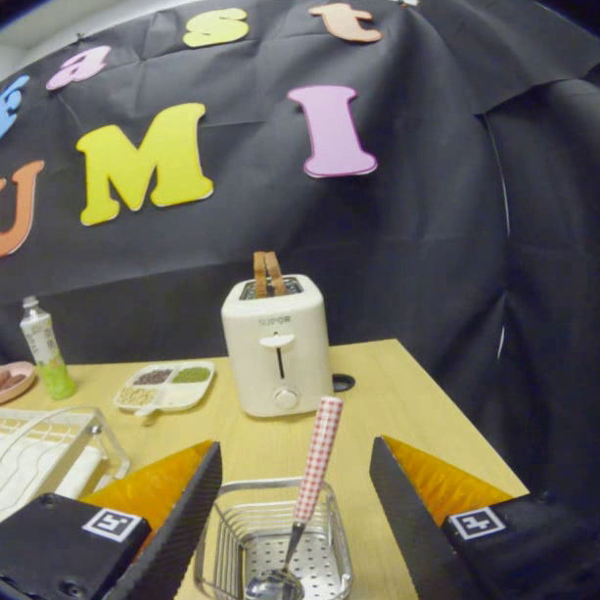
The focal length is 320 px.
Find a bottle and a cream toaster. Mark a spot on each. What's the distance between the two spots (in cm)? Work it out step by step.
Bottle: pixel (35, 326), depth ≈ 39.1 cm
Cream toaster: pixel (274, 323), depth ≈ 34.4 cm
Difference across the image ≈ 41.7 cm
Depth difference = 39.1 − 34.4 = 4.7 cm
Distance = √(difference across the image² + depth difference²) = √(41.7² + 4.7²) = 42.0 cm
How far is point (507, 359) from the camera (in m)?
0.675
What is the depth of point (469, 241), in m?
0.647
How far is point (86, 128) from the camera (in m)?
0.512
